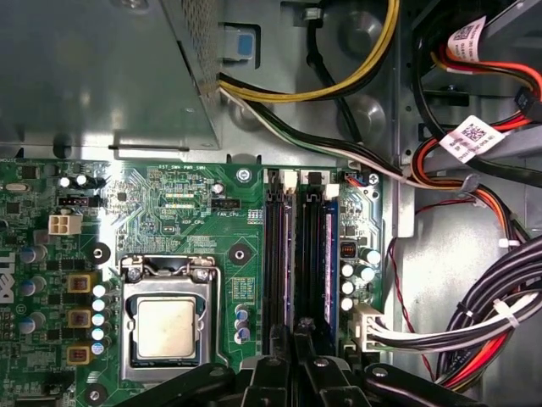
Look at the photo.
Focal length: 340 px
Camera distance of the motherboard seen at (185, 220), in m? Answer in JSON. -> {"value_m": 0.183}
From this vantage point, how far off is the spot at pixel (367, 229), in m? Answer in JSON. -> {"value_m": 0.189}
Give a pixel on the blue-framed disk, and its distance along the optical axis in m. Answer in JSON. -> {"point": null, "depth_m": null}
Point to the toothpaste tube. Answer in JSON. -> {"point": null}
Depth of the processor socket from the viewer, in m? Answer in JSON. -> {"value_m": 0.175}
